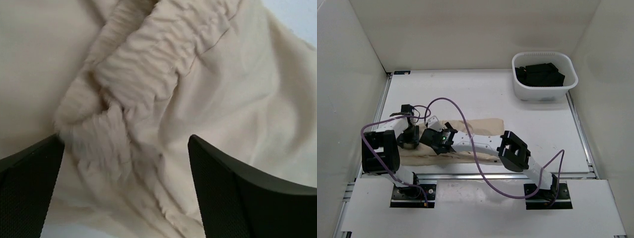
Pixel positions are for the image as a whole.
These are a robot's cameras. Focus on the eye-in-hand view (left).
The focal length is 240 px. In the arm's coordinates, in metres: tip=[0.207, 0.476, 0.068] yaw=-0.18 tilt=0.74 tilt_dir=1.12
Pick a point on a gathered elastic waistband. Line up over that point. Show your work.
Gathered elastic waistband: pixel (171, 44)
Spot straight below the gripper: (122, 137)
Error right in the picture ≈ 0.026 m
Error up in the picture ≈ 0.059 m
Picture right, in the arm's axes = (cos(yaw), sin(yaw)) = (cos(-0.18), sin(-0.18)) = (0.984, -0.179)
Picture up, in the arm's axes = (-sin(yaw), cos(yaw)) = (0.179, 0.984)
Move = error right · picture right + error up · picture up = 0.026 · (0.984, -0.179) + 0.059 · (0.179, 0.984) = (0.036, 0.053) m
Target = tip + move = (0.207, 0.476) + (0.036, 0.053) = (0.243, 0.529) m
Distance to move = √(0.036² + 0.053²) = 0.064 m
Lined up before the move (within 0.02 m)? 0.064 ≥ 0.02, so no
